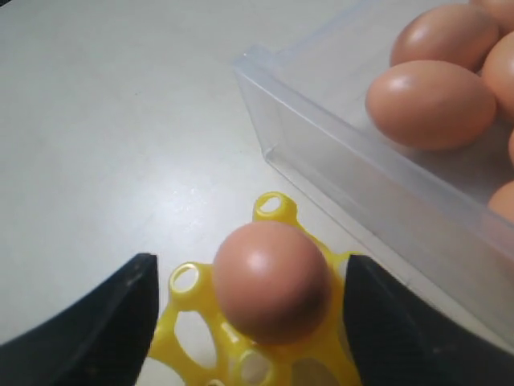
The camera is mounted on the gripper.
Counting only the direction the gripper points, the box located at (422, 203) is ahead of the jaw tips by two centimetres.
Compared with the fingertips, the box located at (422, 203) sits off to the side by six centimetres to the right.
